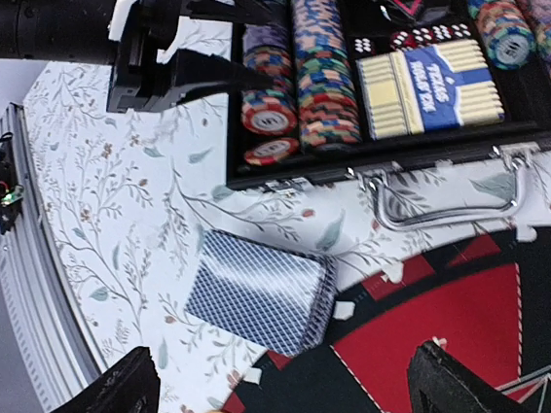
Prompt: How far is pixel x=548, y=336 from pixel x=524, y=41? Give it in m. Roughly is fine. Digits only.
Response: 0.20

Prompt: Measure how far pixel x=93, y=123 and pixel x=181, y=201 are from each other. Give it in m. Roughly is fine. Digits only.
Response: 0.19

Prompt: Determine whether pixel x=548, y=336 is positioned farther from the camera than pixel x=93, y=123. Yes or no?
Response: No.

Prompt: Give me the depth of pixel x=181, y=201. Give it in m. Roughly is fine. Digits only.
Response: 0.28

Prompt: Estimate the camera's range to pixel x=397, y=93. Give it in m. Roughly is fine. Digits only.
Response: 0.20

